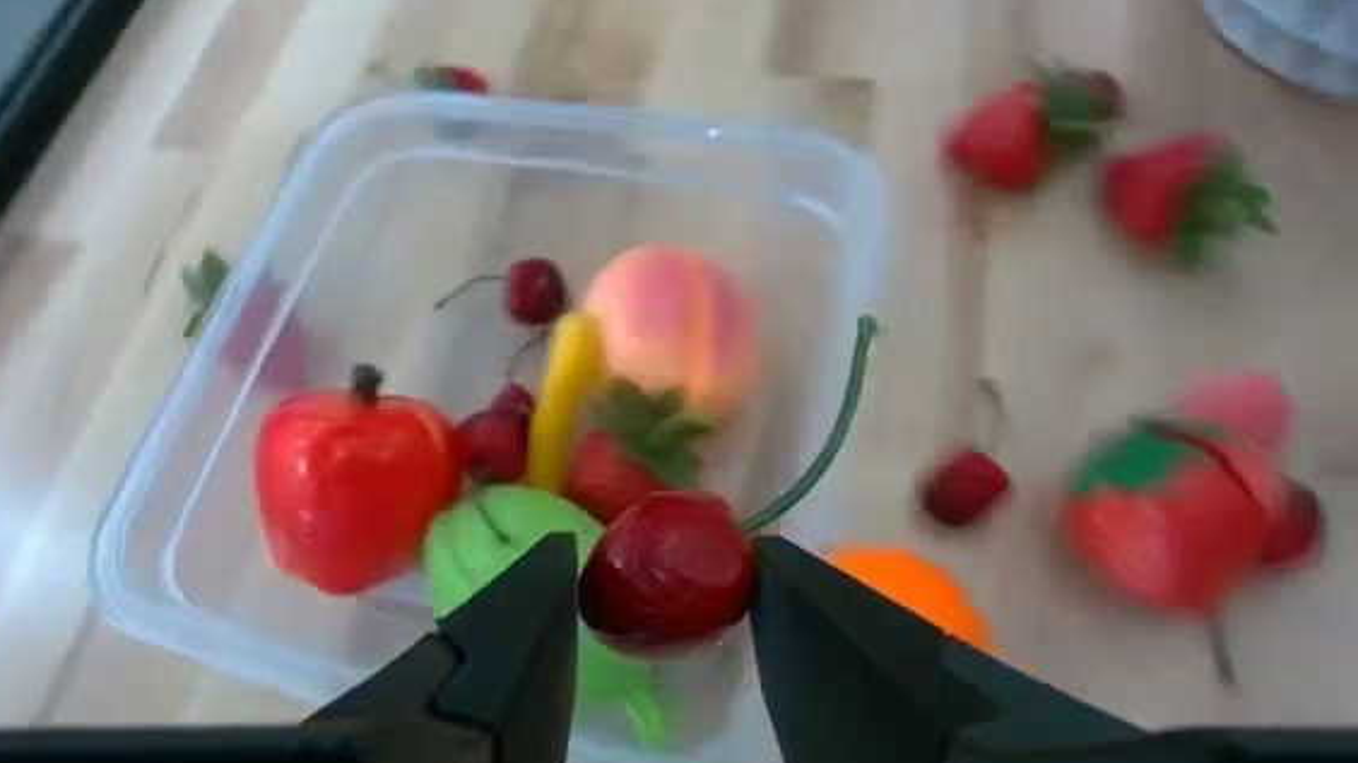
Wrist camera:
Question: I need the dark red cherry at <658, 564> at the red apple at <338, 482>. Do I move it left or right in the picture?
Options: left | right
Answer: left

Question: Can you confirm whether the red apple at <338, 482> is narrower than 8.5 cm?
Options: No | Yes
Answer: Yes

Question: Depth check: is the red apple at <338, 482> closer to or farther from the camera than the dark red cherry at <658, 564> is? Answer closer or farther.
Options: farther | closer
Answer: farther

